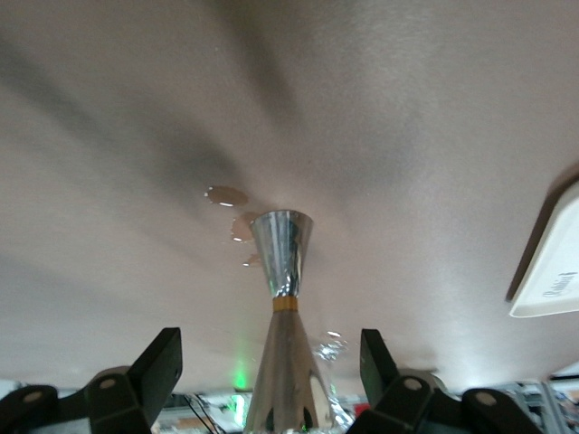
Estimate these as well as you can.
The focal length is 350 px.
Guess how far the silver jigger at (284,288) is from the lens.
approx. 20.5 cm
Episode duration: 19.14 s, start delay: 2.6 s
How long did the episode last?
The episode lasted 19.14 s.
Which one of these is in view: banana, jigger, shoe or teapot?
Jigger
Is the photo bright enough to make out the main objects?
Yes
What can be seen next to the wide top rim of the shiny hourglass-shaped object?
A few round brownish spots that look like droplets are next to the rim.
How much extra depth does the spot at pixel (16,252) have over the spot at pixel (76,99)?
approx. 10.4 cm
